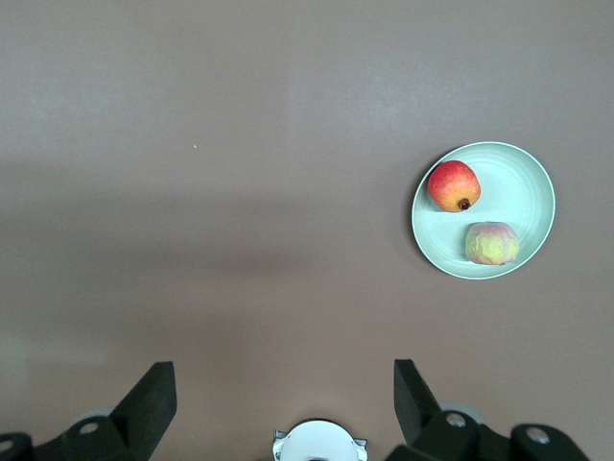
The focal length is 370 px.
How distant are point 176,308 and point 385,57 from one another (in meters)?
0.57

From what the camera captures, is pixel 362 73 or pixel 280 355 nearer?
pixel 362 73

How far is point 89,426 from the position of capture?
103mm

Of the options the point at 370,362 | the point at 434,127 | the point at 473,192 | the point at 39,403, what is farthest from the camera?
the point at 39,403

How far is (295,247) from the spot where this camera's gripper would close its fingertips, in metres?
0.49

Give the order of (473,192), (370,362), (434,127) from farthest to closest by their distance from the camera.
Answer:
(370,362) > (434,127) > (473,192)

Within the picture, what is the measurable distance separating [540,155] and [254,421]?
70.9 centimetres

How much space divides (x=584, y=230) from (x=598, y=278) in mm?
89

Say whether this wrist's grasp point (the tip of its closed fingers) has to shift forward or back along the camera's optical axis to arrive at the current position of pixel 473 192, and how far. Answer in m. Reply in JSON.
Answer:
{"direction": "forward", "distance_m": 0.384}

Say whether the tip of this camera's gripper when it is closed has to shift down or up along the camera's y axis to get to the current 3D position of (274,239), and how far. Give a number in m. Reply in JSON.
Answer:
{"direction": "up", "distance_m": 0.047}

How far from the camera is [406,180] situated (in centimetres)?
61.0

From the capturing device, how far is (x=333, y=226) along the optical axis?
637 mm

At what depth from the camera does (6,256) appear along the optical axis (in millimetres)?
698

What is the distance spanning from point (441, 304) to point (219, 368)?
43.6 centimetres

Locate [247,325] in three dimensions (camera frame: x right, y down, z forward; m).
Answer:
(-0.115, 0.174, 0.693)

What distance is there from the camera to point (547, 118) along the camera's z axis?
571mm

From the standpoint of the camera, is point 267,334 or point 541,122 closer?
point 541,122

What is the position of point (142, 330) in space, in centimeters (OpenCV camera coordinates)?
(-32.3, 19.1, 71.4)

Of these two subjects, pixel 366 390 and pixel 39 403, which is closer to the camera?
pixel 366 390

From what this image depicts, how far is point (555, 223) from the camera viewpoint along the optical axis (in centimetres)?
60.6

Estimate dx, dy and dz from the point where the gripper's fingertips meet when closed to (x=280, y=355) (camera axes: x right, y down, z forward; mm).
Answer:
(-44, 174, 538)

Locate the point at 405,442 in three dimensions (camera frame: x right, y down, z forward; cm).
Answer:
(18.9, 41.4, 72.5)

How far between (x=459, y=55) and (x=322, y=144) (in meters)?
0.25

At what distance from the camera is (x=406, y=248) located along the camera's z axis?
2.086 feet

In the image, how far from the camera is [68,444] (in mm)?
97

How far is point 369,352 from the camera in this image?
68.6cm

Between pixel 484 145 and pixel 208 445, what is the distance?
0.78 metres
